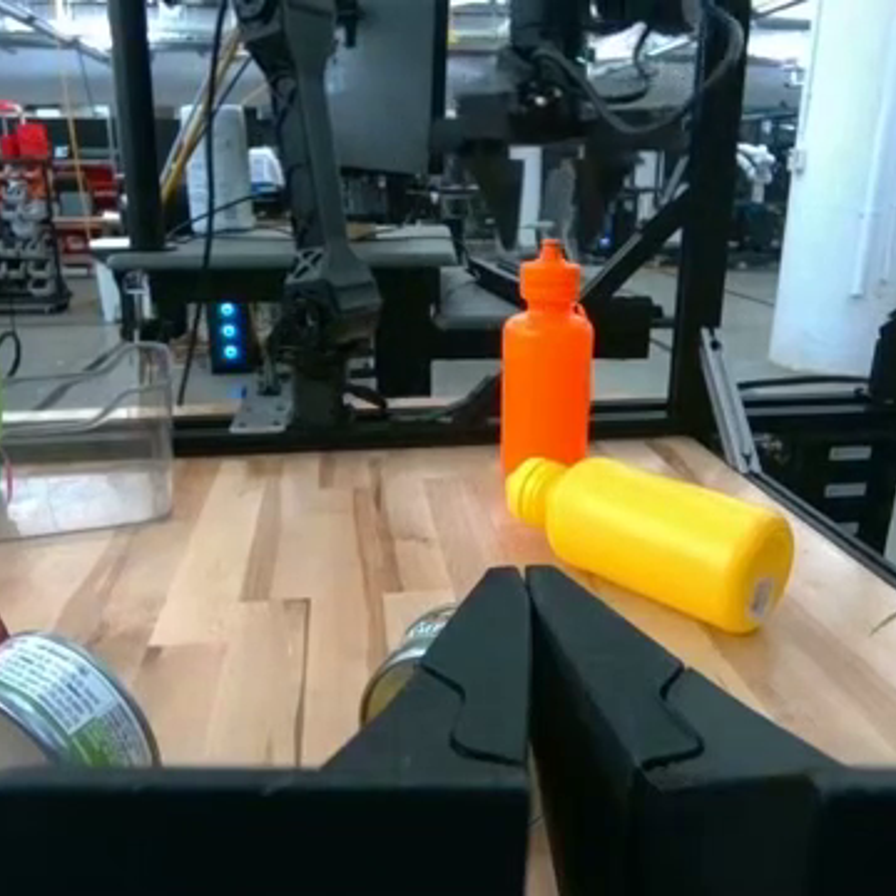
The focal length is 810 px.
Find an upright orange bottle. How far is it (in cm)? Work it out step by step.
Pixel: (548, 362)
Opposite edges: (501, 357), (591, 357)
Apparent size = 591 − 501 = 90 px
True size ≈ 7.1 cm
Distance from the camera = focal length × true size / apparent size = 810 × 7.1 / 90 = 63.9 cm
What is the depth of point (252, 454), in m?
0.750
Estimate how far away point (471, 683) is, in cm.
7.2
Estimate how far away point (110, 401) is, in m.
0.589
